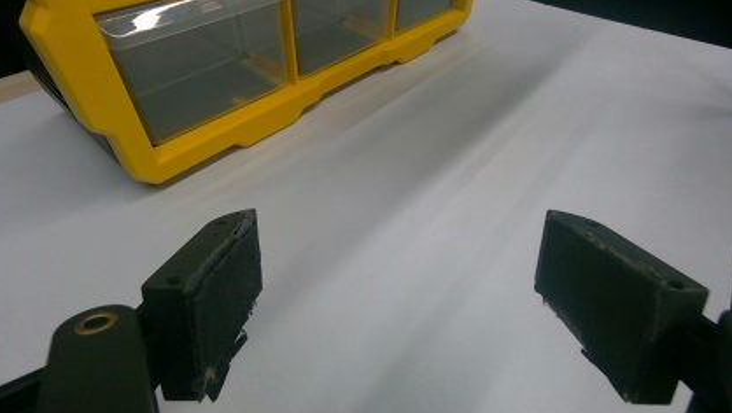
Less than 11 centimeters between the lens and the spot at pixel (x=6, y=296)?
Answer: No.
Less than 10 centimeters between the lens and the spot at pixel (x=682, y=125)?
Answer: No.
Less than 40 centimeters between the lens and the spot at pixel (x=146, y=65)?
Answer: Yes.
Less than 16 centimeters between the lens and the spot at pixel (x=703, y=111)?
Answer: No.
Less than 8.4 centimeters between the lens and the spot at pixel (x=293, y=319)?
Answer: No.
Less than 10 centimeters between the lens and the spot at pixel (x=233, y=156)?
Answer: No.
